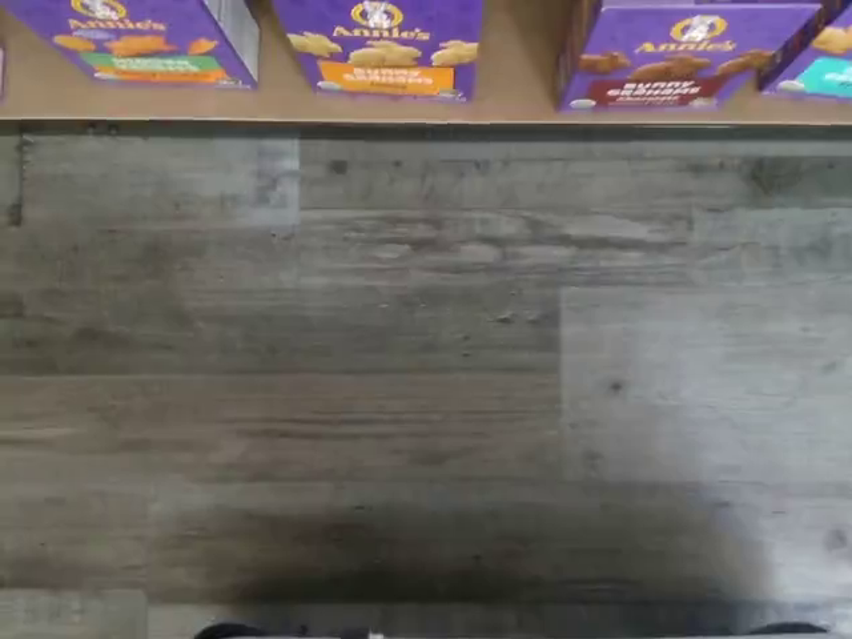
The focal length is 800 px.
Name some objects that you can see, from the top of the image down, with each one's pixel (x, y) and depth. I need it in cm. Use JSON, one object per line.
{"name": "purple snack box", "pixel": [214, 43], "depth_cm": 59.6}
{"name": "purple snack box", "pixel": [414, 48], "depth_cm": 58.0}
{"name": "purple snack box", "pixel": [621, 53], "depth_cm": 56.9}
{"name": "purple snack box", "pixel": [818, 60], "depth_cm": 62.2}

